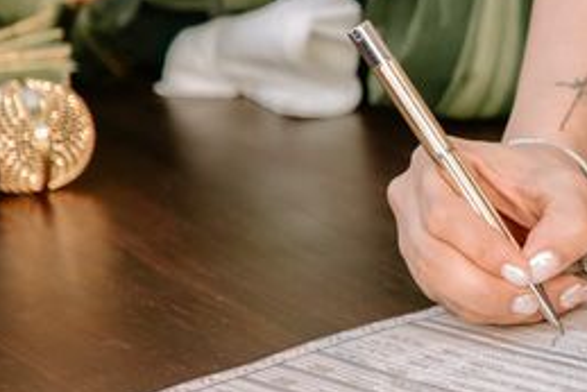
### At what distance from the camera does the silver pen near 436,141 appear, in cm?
Approximately 111.1 cm.

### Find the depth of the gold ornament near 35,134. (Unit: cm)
Its depth is about 131.7 cm.

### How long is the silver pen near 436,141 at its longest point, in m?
Roughly 0.128 m at its longest.

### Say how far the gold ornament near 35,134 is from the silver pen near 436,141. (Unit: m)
About 0.274 m, straight-line.

